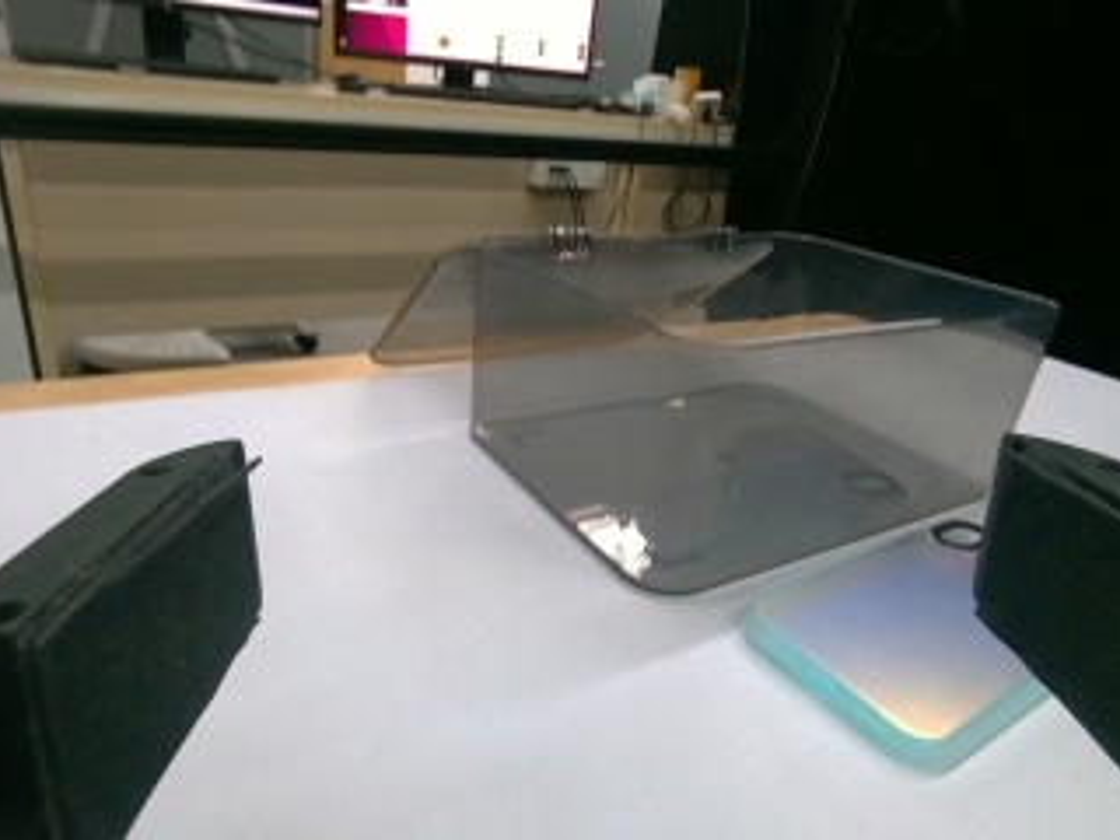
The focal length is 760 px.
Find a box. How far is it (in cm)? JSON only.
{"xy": [740, 397], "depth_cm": 25.0}
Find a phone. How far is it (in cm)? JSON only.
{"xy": [915, 645], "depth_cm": 26.2}
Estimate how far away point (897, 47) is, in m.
1.46
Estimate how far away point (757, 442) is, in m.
0.26
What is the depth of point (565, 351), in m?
0.29
